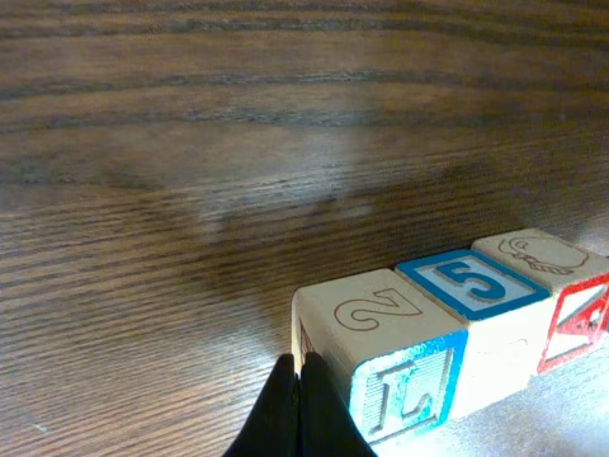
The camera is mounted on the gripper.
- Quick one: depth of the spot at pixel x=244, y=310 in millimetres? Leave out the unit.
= 103
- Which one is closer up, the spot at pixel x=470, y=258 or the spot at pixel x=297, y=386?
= spot at pixel x=297, y=386
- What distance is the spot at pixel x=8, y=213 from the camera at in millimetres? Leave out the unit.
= 73
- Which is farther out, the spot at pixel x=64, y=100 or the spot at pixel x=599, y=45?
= spot at pixel x=599, y=45
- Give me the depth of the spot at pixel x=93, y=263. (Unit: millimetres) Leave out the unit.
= 83
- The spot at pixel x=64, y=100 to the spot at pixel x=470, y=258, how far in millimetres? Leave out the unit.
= 110
